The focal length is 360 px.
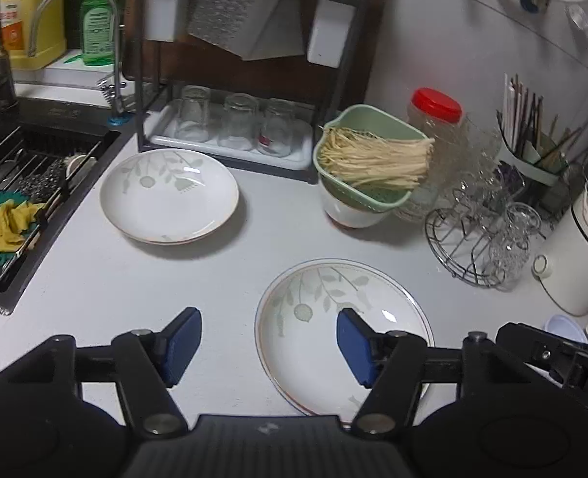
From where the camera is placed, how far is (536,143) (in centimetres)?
55.7

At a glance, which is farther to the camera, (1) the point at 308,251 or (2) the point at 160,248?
(1) the point at 308,251

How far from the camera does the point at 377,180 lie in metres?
0.46

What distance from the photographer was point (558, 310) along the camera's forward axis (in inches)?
20.51

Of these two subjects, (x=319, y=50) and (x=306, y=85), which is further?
(x=306, y=85)

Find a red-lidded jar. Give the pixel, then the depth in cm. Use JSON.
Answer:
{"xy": [436, 120], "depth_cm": 54.6}

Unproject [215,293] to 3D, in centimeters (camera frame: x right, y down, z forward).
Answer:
(-8.9, 6.3, 40.8)

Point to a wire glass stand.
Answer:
[479, 237]

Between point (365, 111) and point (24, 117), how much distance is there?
65.3cm

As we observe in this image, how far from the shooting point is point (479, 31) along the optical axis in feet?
1.66

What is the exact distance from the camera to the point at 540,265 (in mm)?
540

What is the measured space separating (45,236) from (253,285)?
0.28m

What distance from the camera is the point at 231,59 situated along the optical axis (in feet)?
1.73

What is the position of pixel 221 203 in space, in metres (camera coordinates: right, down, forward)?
(-0.097, -0.048, 0.484)

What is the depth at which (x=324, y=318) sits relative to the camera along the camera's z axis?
1.335 feet

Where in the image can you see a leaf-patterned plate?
[334,310]

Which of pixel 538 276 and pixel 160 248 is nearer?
pixel 160 248

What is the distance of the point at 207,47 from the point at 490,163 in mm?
486

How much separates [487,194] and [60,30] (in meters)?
0.94

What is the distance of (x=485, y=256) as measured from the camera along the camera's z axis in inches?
20.34
